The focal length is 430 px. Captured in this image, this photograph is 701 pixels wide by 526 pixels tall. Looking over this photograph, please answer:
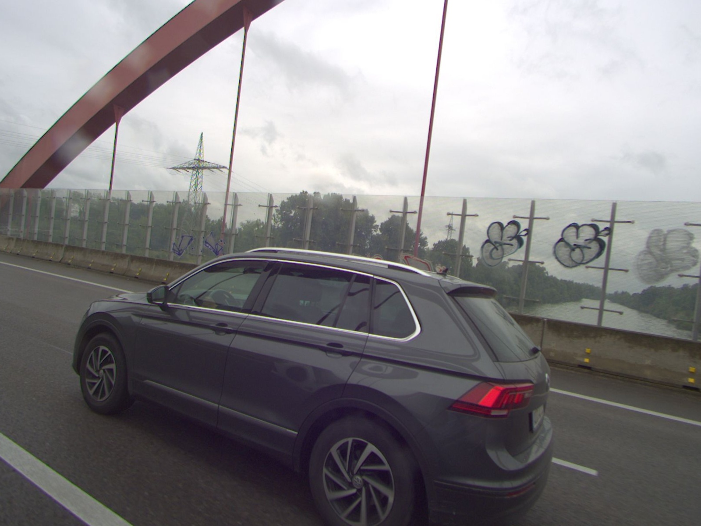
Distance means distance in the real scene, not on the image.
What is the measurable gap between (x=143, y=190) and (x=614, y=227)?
20.2 meters

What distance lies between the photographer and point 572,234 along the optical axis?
1185 centimetres

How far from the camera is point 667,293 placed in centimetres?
1071

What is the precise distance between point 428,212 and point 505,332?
1189 cm

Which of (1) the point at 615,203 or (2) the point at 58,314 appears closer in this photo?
(2) the point at 58,314

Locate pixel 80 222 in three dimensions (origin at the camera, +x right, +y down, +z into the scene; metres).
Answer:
(-15.43, -2.23, 24.56)

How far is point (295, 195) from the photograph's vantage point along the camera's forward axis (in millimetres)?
68834

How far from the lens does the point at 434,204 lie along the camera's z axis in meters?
13.8

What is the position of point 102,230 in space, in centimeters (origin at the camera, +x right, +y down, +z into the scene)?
(-1360, -171, 2356)

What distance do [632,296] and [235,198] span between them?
47.7ft

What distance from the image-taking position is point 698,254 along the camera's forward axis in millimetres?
10487

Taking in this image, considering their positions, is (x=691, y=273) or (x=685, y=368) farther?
(x=691, y=273)

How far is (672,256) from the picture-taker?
10733mm

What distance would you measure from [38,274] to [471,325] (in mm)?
18982

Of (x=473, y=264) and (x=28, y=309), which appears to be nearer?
(x=28, y=309)

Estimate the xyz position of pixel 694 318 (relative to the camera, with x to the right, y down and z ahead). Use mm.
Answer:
(8178, 1278, 10409)

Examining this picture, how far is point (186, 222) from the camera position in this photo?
1983 centimetres

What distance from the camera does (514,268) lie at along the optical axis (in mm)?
12534

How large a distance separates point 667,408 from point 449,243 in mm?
7289

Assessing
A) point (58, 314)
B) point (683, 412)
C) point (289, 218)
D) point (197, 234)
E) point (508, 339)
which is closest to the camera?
point (508, 339)

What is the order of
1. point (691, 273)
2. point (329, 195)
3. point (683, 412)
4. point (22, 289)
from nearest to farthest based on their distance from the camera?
point (683, 412) → point (691, 273) → point (22, 289) → point (329, 195)

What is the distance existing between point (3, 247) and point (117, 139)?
10331 mm

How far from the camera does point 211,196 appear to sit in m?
19.3
